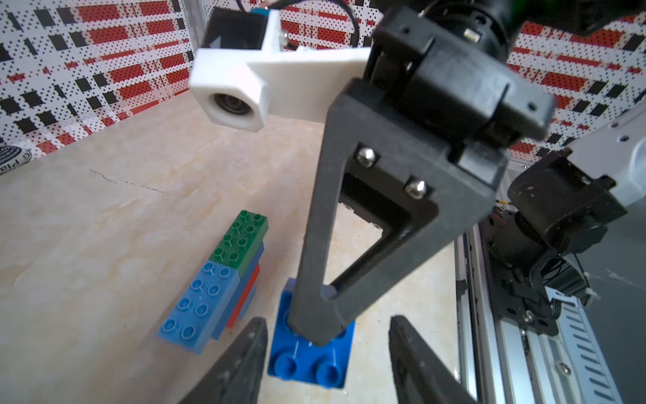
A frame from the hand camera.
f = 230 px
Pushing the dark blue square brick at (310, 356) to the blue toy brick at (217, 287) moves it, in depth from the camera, farther
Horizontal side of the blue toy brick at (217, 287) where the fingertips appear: right
